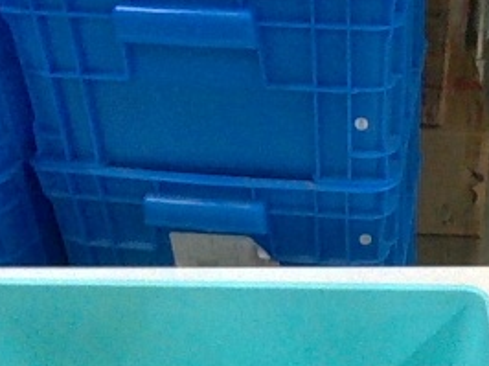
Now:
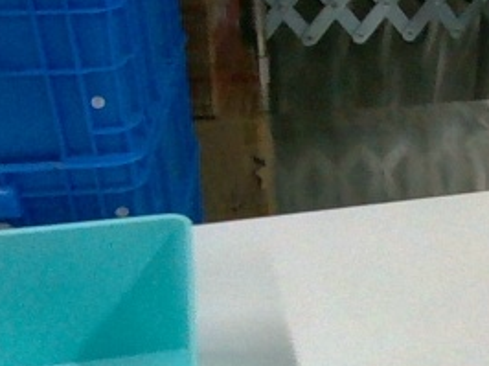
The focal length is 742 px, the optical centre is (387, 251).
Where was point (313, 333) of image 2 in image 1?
out of view
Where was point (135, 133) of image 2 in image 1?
[392, 158]
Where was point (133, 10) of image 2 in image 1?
[407, 25]
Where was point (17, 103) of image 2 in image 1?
[281, 118]
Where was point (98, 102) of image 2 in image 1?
[361, 123]
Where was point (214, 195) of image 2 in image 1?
[426, 207]
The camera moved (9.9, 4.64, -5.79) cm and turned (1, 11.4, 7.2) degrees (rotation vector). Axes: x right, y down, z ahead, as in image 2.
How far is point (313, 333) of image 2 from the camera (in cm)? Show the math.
Same point in image 1: out of view, so can't triangulate
Estimated depth ≈ 52.6 cm
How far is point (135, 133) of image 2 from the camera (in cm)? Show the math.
Same point in image 1: (392, 158)
Lens distortion: small
Without the rotation = (392, 158) rotated by (-1, -11.4, -7.2) degrees = (232, 179)
Shift in x = 232 - 135 = 97 px
Pixels from centre = 232 - 387 = -155 px
Depth = (focal length · move right - pixels from centre · move ahead) / shift = (742 · 9.9 - (-155) · (-5.79)) / 97 = (7345.8 - 897.45) / 97 = 6448.35 / 97 = 66.5 cm
